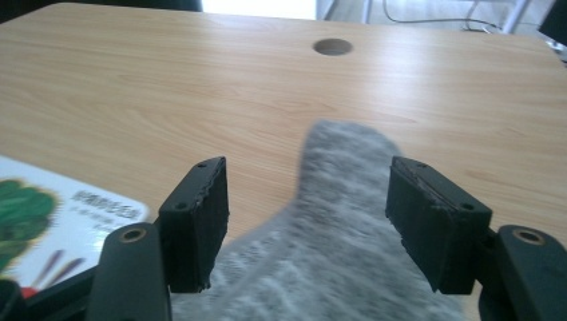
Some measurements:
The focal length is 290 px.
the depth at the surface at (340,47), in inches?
14.3 inches
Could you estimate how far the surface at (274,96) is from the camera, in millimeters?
291 millimeters
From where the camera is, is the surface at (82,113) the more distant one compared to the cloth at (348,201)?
Yes
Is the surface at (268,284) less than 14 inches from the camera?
Yes
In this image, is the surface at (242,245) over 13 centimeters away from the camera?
Yes
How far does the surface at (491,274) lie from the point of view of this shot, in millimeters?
65 millimeters
